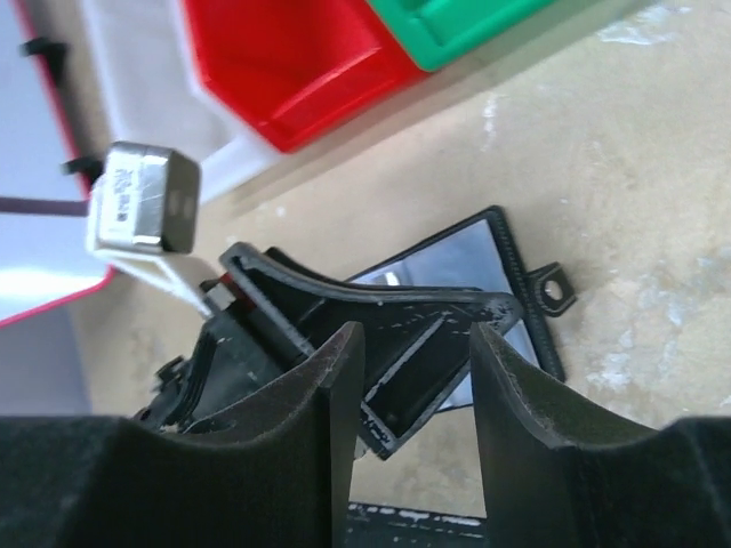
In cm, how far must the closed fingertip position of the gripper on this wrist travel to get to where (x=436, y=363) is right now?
6.0

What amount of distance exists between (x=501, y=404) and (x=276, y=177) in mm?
332

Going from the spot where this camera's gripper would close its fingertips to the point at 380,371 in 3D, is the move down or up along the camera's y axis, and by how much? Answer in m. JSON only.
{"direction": "down", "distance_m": 0.021}

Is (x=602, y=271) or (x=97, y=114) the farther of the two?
(x=97, y=114)

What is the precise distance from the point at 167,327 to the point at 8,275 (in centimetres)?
17.0

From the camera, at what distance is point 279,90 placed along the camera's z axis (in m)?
0.321

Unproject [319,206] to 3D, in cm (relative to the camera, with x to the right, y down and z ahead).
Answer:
(-3.2, -4.9, 36.3)

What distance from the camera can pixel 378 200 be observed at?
12.82 inches

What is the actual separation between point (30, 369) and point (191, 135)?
49.0 centimetres

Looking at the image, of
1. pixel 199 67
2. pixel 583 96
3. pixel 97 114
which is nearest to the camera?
pixel 583 96

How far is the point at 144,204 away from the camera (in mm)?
206

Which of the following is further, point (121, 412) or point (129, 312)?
point (121, 412)

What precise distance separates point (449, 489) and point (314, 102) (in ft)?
0.837

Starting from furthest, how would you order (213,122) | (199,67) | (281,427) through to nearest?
(213,122)
(199,67)
(281,427)

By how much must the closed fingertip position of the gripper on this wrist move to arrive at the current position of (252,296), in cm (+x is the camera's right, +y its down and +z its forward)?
(-5.6, -1.0, 3.8)

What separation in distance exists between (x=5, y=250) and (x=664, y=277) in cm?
61.1

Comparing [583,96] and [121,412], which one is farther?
[121,412]

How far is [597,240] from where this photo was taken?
9.20 inches

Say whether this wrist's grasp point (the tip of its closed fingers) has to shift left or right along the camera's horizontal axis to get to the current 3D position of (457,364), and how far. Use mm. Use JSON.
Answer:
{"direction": "right", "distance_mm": 23}

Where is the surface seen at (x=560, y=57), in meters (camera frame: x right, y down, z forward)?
(0.096, -0.107, 0.236)

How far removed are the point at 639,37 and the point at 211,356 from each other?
0.758ft

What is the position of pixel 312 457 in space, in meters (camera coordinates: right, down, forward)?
(-0.008, 0.028, 0.077)

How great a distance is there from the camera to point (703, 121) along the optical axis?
19.8 centimetres

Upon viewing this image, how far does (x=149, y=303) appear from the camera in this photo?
558 mm

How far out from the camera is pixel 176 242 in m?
0.217

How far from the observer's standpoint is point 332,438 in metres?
0.094

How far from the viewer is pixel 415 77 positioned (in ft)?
0.888
